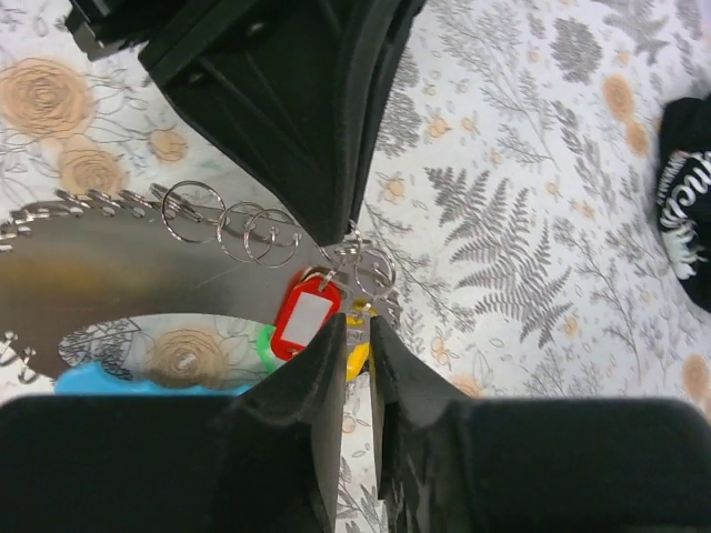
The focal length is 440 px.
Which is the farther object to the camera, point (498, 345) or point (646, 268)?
point (646, 268)

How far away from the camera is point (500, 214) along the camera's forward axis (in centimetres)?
31.4

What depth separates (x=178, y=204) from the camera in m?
0.222

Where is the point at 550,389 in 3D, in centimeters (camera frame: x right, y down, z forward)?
(14.1, 8.7, 31.9)

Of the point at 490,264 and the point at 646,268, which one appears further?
the point at 646,268

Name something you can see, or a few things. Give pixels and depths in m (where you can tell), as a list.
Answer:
- red tag [306,317]
- green tag [263,350]
- yellow tag [357,353]
- grey lanyard strap [111,267]: 0.205 m

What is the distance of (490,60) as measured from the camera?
323 millimetres

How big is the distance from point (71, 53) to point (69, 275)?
0.111 meters

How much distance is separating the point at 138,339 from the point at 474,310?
206mm

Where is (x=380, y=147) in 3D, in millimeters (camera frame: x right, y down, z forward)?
(13, -80, 278)

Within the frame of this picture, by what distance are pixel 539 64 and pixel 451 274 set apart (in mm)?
193

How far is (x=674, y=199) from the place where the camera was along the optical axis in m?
0.357

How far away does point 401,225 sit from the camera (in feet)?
0.917

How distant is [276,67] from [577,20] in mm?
358

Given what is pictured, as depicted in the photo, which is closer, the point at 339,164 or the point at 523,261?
the point at 339,164

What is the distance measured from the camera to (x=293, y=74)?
0.400ft

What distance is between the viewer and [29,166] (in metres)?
0.201

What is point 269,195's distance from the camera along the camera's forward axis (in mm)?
246
